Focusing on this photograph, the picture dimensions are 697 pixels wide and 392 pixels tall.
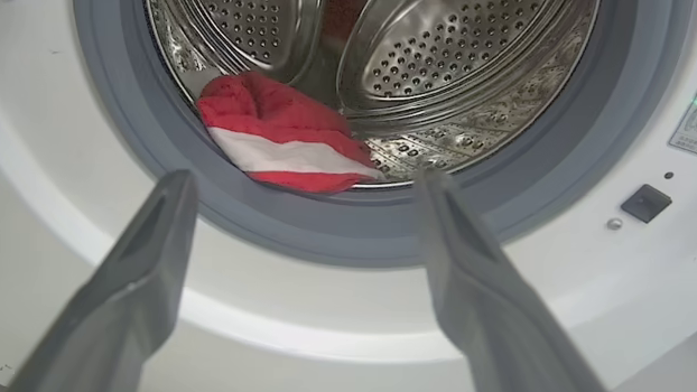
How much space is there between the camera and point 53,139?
0.359 meters

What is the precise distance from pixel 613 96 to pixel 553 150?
0.055 meters

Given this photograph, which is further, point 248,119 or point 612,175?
point 248,119

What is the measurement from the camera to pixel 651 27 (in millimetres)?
293

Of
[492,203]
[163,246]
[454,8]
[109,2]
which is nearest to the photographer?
[163,246]

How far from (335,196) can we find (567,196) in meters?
0.173

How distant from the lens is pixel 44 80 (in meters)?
0.335

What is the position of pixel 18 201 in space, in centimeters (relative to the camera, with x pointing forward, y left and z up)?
(36.6, 22.6, -0.4)

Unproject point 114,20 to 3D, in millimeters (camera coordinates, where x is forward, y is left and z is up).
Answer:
(310, 138, 103)

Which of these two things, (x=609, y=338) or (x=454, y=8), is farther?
(x=454, y=8)

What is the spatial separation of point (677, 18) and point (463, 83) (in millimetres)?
454

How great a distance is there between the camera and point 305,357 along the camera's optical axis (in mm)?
443

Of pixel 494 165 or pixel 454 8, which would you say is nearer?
pixel 494 165

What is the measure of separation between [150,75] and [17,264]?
0.593ft

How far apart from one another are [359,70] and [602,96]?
1.445 ft

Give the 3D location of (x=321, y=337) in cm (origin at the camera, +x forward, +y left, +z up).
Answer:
(44.6, 2.2, -11.2)

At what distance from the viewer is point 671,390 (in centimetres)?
123.2

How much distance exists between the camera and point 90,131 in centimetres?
35.5

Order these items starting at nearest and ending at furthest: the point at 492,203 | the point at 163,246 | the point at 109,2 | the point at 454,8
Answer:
the point at 163,246, the point at 109,2, the point at 492,203, the point at 454,8

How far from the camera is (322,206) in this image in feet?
1.398

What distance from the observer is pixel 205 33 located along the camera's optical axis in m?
0.708

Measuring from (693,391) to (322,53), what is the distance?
3.774 ft

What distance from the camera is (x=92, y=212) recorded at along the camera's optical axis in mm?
394
